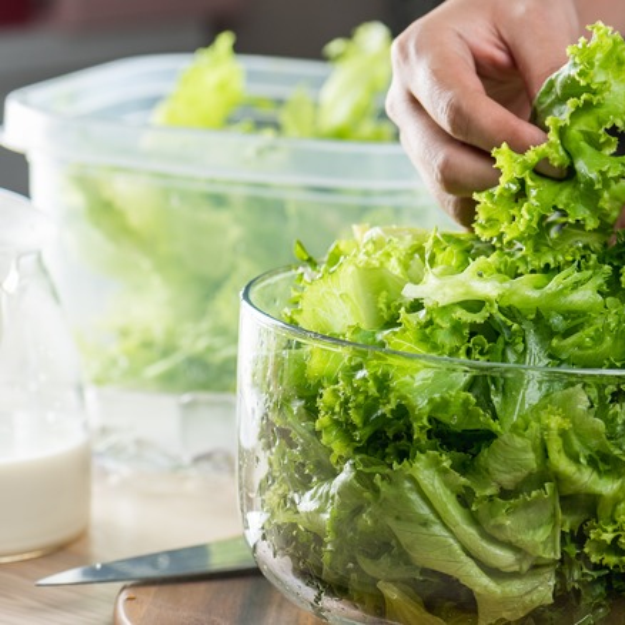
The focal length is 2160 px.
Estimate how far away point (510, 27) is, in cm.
87.2
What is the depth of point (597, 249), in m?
0.772
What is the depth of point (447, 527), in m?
0.710
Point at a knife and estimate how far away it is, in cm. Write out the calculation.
Pixel: (164, 565)
Opposite edges: (36, 582), (250, 554)
Apparent size = √((250 − 36)² + (582 − 554)²) = 216 px
Physical size ≈ 8.5 cm
Distance = focal length × physical size ÷ apparent size = 2160 × 8.5 ÷ 216 = 85.0 cm
